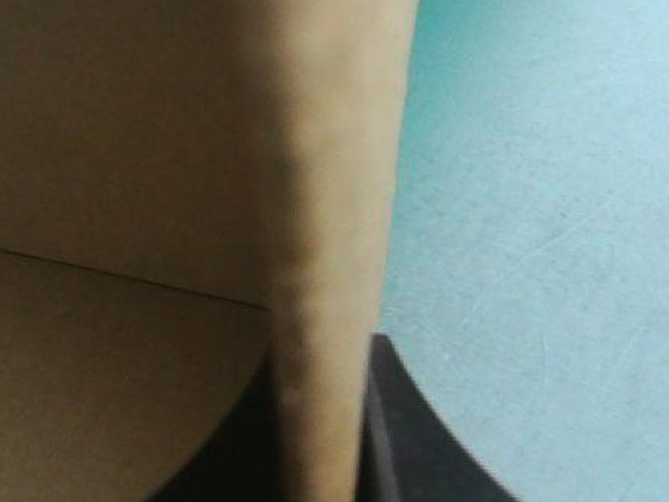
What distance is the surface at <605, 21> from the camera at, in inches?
About 13.6 in.
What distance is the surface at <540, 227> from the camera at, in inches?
About 11.3 in.
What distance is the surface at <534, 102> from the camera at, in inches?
About 12.5 in.
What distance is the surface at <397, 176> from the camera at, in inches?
About 11.7 in.
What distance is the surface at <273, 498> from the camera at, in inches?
About 3.0 in.
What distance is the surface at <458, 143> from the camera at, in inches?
About 12.0 in.
